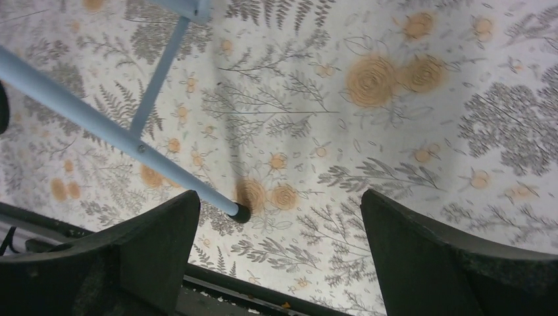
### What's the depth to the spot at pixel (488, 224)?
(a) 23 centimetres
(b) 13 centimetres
(a) 23 centimetres

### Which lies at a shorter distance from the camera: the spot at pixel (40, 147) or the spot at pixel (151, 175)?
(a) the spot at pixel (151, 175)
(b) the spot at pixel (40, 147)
(a) the spot at pixel (151, 175)

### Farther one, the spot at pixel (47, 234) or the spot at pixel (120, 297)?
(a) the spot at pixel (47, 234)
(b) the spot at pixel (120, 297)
(a) the spot at pixel (47, 234)

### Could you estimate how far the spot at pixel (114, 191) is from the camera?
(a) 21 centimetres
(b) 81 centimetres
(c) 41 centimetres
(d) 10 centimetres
(c) 41 centimetres

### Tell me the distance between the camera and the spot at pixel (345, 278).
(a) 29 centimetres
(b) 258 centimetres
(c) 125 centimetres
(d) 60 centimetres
(a) 29 centimetres

